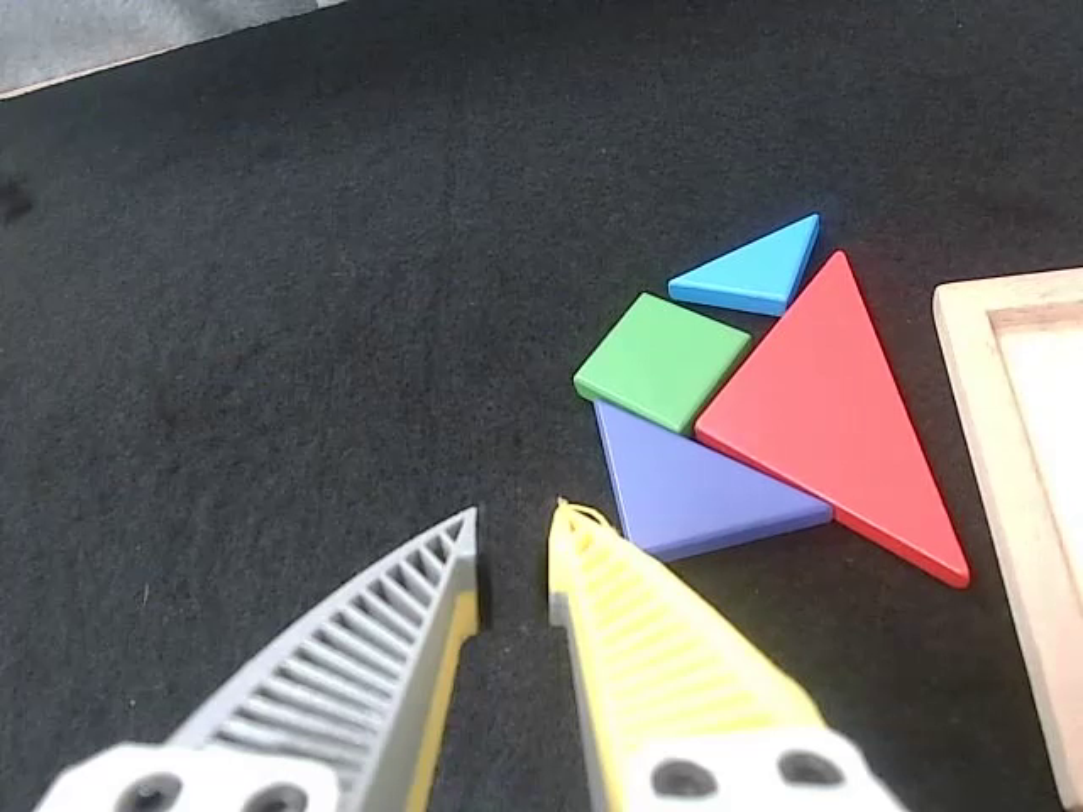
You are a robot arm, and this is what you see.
<question>Suppose the planner mirrors the frame horizontally. Which side, left or right, holds the red triangle at pixel (809, 413)?
(A) right
(B) left</question>
<answer>B</answer>
<question>If I push the blue triangle at pixel (753, 278) from its right side, will it move toward the centre or away from the centre of the photo?
(A) toward the centre
(B) away from the centre</question>
<answer>A</answer>
